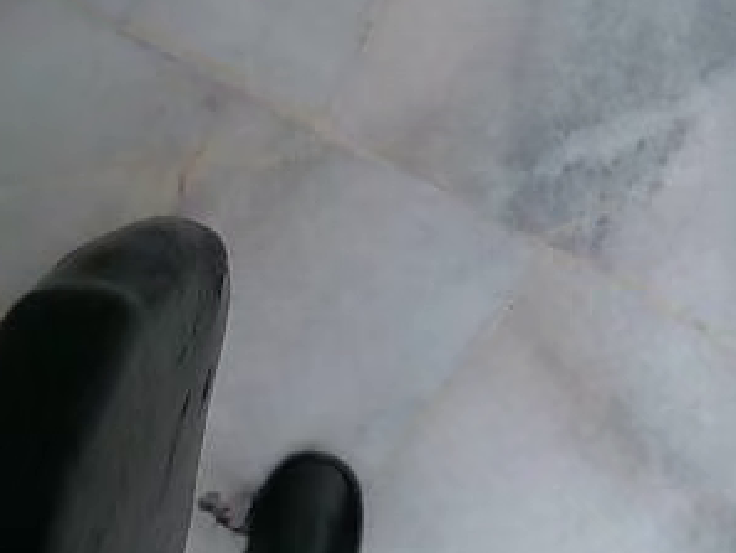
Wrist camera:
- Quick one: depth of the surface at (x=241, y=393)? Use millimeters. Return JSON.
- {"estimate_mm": 644}
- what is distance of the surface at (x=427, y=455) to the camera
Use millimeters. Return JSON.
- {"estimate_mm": 643}
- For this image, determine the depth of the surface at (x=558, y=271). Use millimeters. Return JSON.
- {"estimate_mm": 646}
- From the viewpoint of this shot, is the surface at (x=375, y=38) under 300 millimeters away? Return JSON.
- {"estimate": false}
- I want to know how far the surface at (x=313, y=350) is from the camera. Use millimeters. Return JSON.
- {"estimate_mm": 644}
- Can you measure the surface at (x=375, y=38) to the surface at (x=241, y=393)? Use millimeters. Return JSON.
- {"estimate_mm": 244}
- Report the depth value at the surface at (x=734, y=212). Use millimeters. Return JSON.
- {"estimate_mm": 645}
